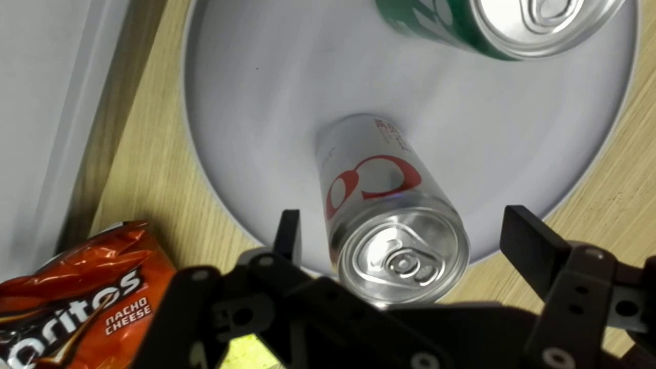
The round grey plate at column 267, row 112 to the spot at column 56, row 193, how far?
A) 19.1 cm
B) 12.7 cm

B

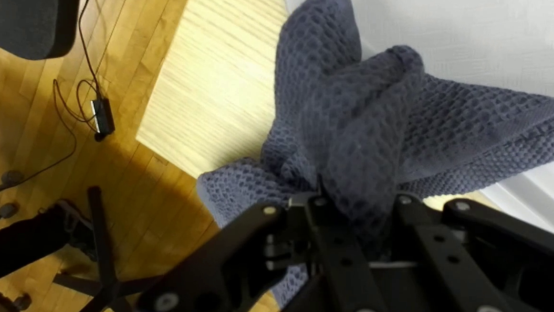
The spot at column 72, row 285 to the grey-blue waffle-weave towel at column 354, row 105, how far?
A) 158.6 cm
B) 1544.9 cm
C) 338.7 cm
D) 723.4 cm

A

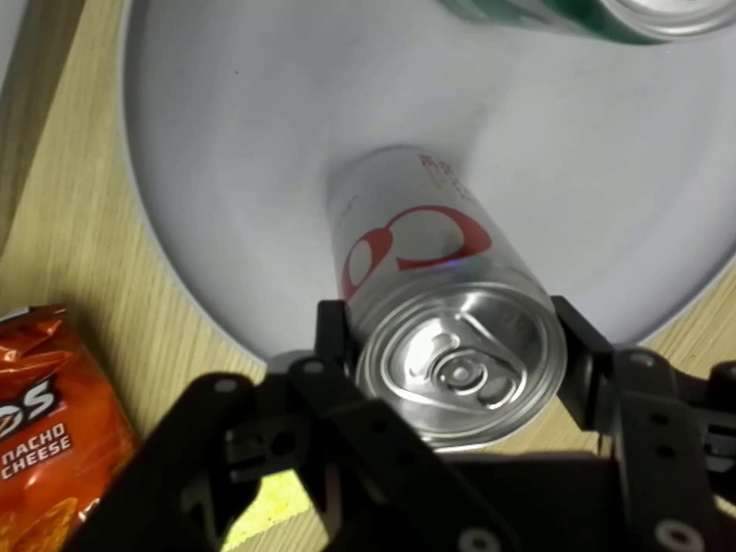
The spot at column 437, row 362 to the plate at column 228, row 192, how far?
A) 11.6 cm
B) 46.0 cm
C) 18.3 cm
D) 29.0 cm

A

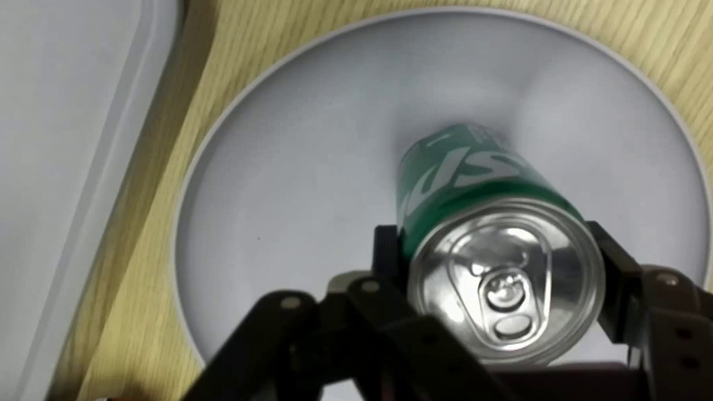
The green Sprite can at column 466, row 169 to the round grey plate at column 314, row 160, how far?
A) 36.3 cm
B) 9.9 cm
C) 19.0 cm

B

